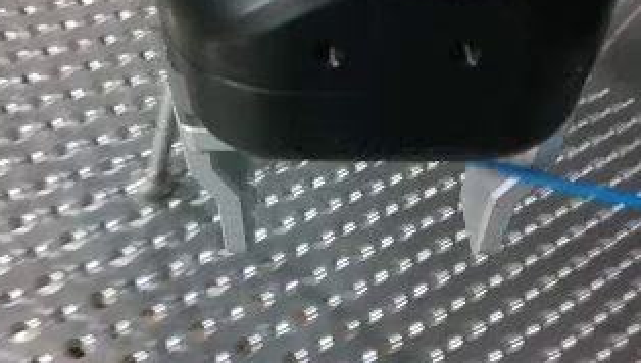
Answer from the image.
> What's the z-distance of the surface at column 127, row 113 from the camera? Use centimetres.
Approximately 29.2 centimetres.
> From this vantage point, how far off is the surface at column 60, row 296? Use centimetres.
Approximately 23.4 centimetres.
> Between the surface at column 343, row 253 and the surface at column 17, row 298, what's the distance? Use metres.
Approximately 0.136 metres.
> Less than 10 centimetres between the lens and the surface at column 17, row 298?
No.
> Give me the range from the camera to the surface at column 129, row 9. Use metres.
Approximately 0.328 metres.
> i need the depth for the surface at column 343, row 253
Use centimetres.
Approximately 28.6 centimetres.
